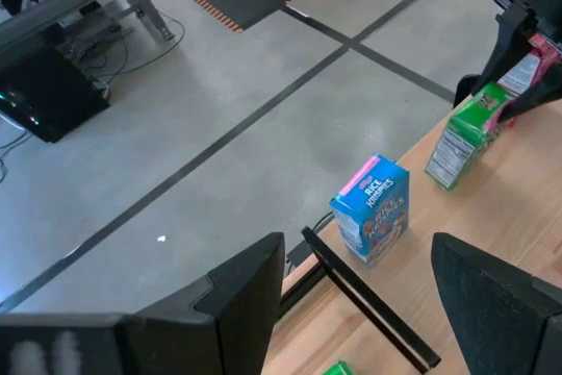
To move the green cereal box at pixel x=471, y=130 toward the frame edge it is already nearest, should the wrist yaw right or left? left
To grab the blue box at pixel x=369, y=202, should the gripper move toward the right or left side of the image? right
